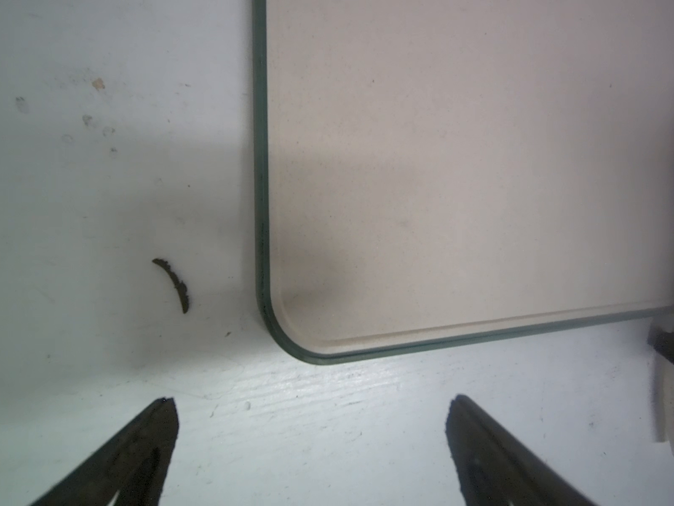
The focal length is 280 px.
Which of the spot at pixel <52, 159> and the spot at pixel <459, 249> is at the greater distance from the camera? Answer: the spot at pixel <459, 249>
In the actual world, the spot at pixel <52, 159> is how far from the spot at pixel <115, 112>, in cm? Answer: about 3.1 cm
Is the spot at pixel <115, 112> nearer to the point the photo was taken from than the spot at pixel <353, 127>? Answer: yep
